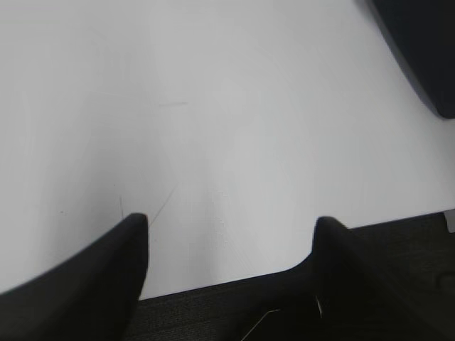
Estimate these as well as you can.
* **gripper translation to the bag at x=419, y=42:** right by 21.1 cm, up by 5.5 cm and forward by 31.9 cm
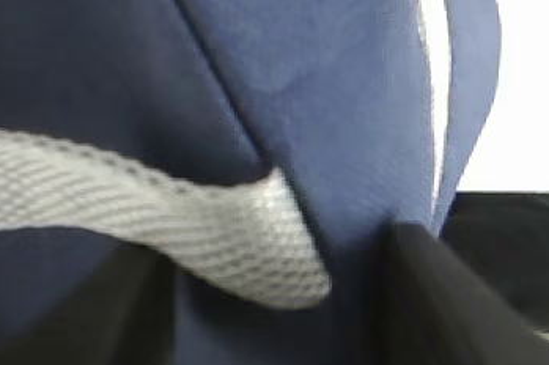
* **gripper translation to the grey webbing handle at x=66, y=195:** left by 3.0 cm, up by 2.7 cm and back by 0.7 cm
